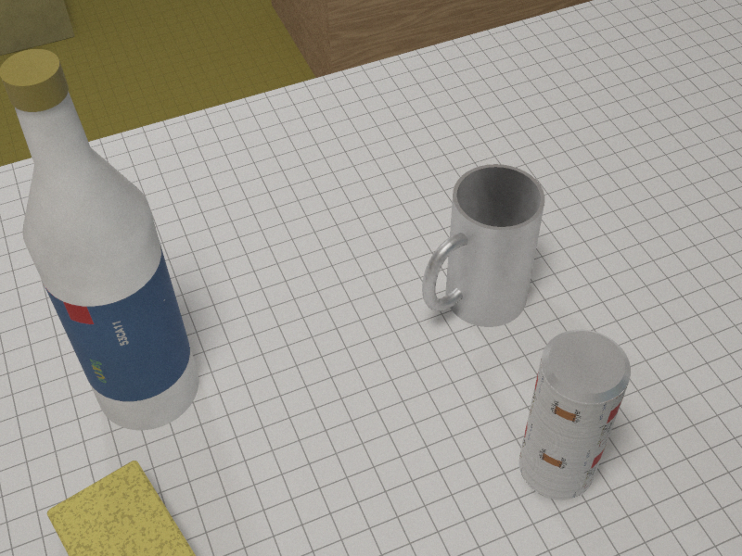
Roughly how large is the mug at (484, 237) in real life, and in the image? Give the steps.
True span ≈ 12.8 cm
Endpoints: (468, 322), (499, 164)
Span in the image = √((499 − 468)² + (322 − 164)²) = 161 px
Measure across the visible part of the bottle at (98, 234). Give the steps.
True span ≈ 7.4 cm
Endpoints: (34, 264), (151, 211)
Span in the image = √((151 − 34)² + (264 − 211)²) = 128 px
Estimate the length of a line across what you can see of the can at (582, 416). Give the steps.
True span ≈ 5.1 cm
Endpoints: (530, 404), (612, 424)
Span in the image = √((612 − 530)² + (424 − 404)²) = 84 px
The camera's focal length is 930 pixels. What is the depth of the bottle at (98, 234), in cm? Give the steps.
Distance from the camera = focal length × true span ÷ span in the image = 930 × 7.4 ÷ 128 = 53.8 cm
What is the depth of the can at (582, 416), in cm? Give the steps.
Distance from the camera = focal length × true span ÷ span in the image = 930 × 5.1 ÷ 84 = 56.5 cm
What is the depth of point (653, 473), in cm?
65.6
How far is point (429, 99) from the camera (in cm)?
91.3
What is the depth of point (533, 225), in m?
0.660
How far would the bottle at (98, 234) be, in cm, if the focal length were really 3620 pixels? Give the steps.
Distance from the camera = focal length × true span ÷ span in the image = 3620 × 7.4 ÷ 128 = 209.3 cm
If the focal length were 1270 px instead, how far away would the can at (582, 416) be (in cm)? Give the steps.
Distance from the camera = focal length × true span ÷ span in the image = 1270 × 5.1 ÷ 84 = 77.1 cm
